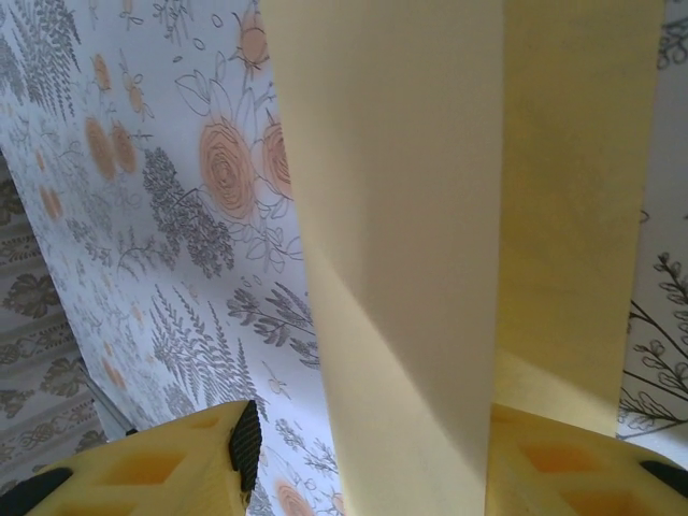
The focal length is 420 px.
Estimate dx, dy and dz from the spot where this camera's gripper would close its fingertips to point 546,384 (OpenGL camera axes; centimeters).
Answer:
(4.8, 0.5, -0.9)

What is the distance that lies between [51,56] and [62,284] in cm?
33.6

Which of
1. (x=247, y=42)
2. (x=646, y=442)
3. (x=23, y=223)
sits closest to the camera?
(x=646, y=442)

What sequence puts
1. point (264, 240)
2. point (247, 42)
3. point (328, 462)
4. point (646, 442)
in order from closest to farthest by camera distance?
point (646, 442) < point (247, 42) < point (264, 240) < point (328, 462)

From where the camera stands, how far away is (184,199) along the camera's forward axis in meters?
0.205

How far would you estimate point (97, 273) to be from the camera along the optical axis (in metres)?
0.376

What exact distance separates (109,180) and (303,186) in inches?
7.78

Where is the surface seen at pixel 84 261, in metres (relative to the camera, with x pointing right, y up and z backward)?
(-0.250, -0.004, -0.395)

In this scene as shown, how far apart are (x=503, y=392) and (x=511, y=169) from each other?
0.060 m

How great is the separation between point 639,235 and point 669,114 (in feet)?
0.071

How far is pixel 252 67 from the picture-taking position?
0.138 meters

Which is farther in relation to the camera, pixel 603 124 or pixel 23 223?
pixel 23 223

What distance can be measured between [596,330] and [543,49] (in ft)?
0.192

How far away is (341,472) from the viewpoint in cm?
17.5

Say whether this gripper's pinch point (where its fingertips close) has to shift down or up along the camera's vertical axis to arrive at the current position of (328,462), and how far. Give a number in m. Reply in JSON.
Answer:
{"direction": "down", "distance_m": 0.059}

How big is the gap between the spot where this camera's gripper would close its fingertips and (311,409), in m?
0.100

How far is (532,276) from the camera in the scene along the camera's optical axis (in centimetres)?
9.5

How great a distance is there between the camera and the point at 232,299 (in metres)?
0.204

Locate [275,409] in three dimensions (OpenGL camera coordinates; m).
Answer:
(-0.036, -0.077, -0.213)

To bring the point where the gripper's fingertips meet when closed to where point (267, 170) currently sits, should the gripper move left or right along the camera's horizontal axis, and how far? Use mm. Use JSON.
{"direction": "left", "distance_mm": 30}

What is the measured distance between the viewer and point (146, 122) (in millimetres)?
205

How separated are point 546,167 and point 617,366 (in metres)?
0.045

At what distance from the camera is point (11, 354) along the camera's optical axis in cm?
59.2

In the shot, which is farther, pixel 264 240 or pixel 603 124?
pixel 264 240

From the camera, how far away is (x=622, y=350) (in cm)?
8.7

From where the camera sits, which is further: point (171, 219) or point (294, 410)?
point (171, 219)

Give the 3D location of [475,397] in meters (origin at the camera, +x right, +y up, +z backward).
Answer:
(0.027, -0.030, -0.089)
